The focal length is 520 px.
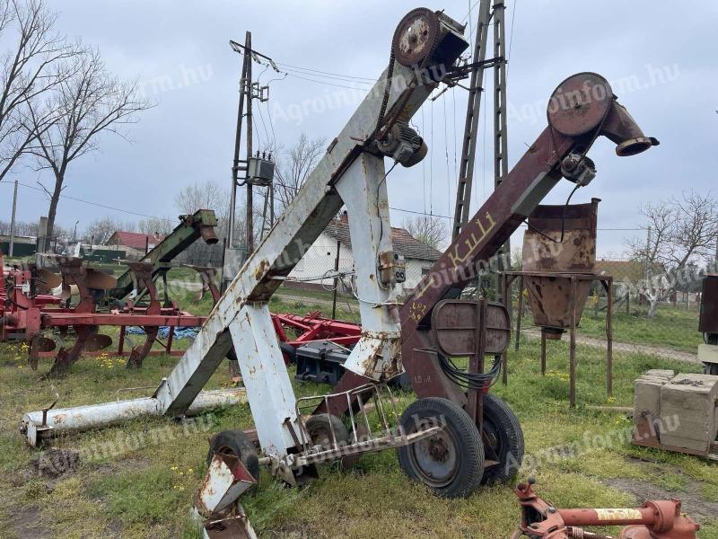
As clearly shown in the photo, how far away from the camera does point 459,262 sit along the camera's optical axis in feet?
13.9

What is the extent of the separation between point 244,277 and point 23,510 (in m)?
2.10

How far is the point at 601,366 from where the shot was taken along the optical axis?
29.6 ft

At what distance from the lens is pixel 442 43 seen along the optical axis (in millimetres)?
2957

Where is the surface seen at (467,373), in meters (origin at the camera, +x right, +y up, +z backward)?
(0.80, -0.77, -3.87)

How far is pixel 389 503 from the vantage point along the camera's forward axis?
3543 millimetres

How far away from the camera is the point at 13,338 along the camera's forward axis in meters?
7.77

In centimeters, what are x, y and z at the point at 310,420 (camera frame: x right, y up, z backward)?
(-35, -110, -379)

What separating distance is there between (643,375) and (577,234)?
1.83 m

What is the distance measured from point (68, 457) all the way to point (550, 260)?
561cm

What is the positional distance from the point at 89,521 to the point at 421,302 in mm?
2788

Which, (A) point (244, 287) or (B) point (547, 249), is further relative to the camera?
(B) point (547, 249)

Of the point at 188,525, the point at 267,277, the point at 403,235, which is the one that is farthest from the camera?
the point at 403,235

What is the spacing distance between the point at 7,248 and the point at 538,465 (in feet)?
118

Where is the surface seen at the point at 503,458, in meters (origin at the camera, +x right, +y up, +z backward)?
(1.09, -1.43, -3.96)

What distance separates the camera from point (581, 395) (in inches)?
277

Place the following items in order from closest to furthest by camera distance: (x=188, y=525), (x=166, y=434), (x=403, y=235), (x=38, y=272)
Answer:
(x=188, y=525) → (x=166, y=434) → (x=38, y=272) → (x=403, y=235)

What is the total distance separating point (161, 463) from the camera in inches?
167

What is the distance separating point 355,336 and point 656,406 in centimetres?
439

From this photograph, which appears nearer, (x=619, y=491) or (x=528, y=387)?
(x=619, y=491)

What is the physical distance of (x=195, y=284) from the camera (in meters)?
19.7

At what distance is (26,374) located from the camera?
7078 millimetres

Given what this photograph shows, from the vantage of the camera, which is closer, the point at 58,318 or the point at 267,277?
the point at 267,277
